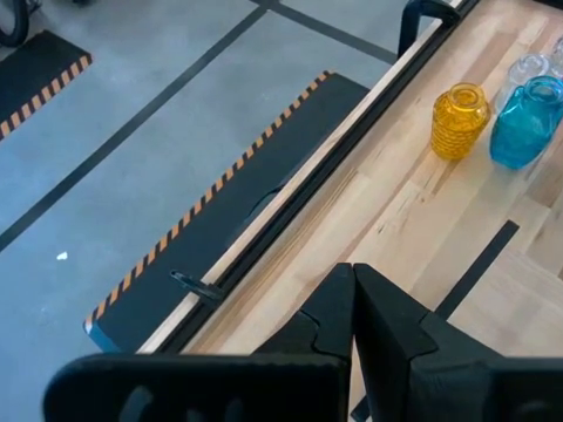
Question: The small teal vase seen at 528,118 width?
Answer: 6.4 cm.

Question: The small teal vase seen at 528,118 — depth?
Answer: 44.9 cm.

